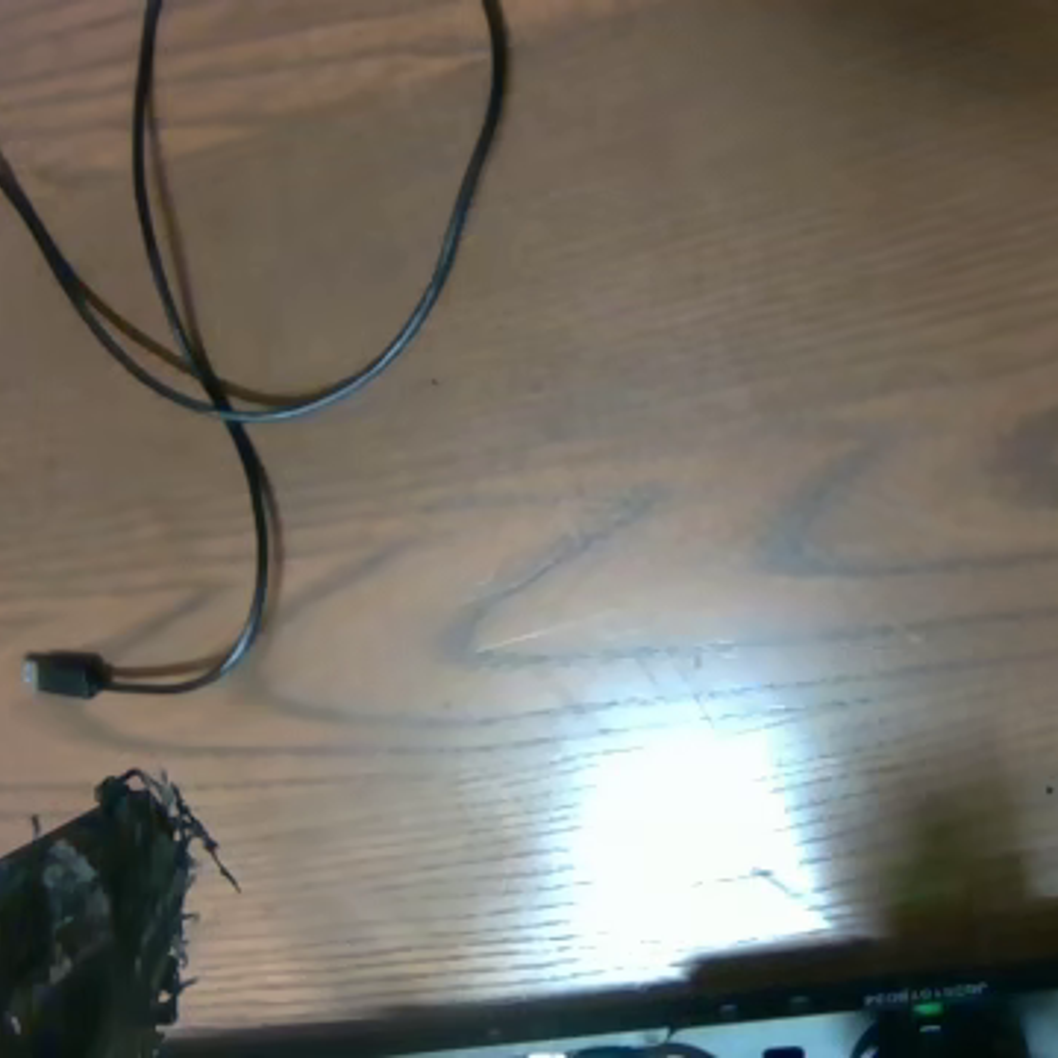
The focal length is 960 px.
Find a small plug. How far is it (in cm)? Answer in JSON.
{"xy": [72, 674], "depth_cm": 41.9}
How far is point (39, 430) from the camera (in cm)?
41.9
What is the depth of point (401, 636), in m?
0.398
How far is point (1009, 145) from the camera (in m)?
0.341
